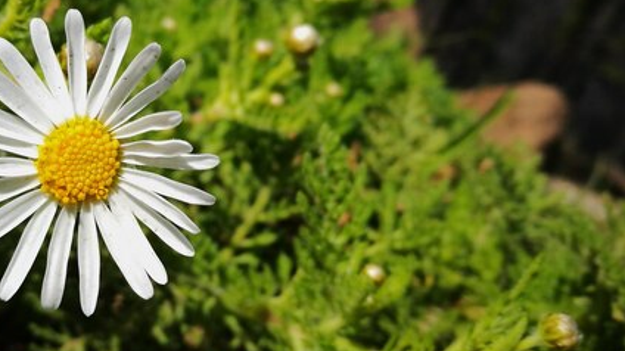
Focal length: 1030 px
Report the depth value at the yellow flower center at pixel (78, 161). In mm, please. I'd say 154 mm.
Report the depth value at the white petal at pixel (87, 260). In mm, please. I'd say 154 mm.
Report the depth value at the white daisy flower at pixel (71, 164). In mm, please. I'd say 154 mm.
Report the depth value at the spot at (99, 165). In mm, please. I'd say 155 mm.
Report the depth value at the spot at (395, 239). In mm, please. I'd say 191 mm.
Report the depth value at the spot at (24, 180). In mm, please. I'd say 154 mm.
